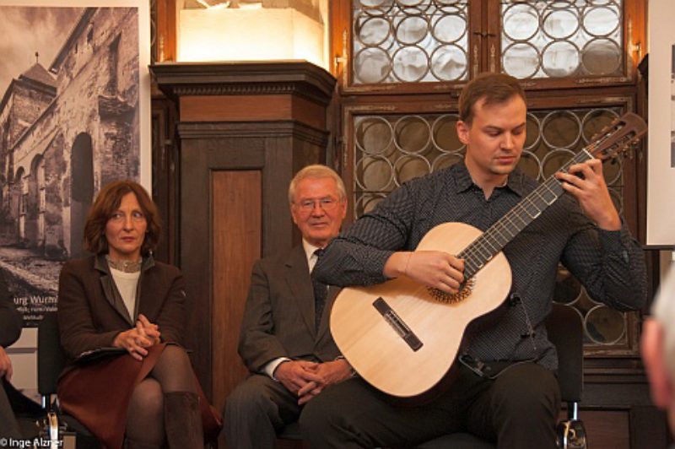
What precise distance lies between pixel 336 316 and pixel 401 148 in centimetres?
190

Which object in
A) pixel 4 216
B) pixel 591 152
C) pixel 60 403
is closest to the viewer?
pixel 591 152

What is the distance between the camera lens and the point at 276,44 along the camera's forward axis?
4461mm

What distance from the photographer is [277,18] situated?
14.6 feet

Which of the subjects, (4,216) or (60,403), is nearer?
(60,403)

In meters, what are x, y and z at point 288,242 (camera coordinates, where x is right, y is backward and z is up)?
(-0.21, -4.34, -0.08)

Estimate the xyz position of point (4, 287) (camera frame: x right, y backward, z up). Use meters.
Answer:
(-1.16, -3.57, -0.22)

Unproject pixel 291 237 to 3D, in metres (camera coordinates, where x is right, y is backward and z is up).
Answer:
(-0.19, -4.33, -0.06)

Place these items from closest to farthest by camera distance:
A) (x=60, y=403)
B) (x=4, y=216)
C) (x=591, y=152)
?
(x=591, y=152) < (x=60, y=403) < (x=4, y=216)

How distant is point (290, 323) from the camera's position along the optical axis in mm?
3619

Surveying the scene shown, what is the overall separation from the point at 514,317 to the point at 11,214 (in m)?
2.46

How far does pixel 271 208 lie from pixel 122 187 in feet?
2.26

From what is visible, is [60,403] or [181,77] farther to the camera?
[181,77]

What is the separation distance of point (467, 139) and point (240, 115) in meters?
1.73

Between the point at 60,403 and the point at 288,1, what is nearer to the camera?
the point at 60,403

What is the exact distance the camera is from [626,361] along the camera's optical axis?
4.41 metres

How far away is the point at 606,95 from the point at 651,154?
532 mm

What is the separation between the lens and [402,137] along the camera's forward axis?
15.3ft

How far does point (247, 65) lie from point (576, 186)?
2.11m

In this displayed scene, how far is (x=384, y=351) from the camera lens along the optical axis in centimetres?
274

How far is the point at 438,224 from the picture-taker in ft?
9.57

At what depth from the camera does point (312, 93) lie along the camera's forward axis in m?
4.49

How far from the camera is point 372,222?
300cm
